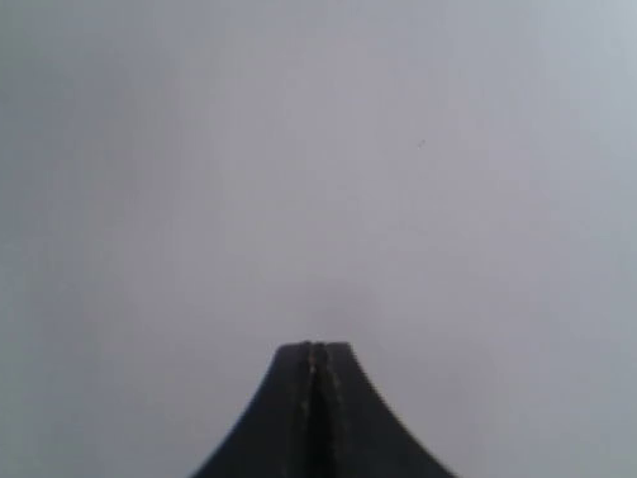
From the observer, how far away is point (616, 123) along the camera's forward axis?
2.321ft

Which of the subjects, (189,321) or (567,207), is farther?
(567,207)

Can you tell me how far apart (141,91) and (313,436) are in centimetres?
50.0

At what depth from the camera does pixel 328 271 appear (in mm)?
620

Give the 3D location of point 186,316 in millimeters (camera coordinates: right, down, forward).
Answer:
(-122, 71, 574)

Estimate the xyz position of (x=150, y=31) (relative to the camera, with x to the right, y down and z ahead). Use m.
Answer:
(-0.147, -0.182, 0.541)

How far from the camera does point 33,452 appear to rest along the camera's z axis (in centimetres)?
54.7

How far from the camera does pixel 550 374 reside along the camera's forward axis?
75.7cm

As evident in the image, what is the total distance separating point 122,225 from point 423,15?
14.24 inches

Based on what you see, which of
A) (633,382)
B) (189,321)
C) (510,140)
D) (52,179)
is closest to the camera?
(52,179)

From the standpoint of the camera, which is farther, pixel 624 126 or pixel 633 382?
pixel 633 382

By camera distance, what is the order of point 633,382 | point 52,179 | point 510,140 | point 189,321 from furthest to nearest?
1. point 633,382
2. point 510,140
3. point 189,321
4. point 52,179

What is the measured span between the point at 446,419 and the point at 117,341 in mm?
374

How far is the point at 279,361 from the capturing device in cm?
10.6

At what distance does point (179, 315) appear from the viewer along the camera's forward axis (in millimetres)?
572

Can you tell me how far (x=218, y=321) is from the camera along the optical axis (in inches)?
23.03

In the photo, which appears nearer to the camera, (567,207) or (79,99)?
(79,99)

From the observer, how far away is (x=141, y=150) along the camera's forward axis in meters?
0.55

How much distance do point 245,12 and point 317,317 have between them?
0.30m

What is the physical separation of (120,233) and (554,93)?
1.561ft

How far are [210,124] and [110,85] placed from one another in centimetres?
9.2

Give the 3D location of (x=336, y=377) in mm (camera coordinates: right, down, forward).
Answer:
(3, 22, 100)

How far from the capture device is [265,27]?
577mm
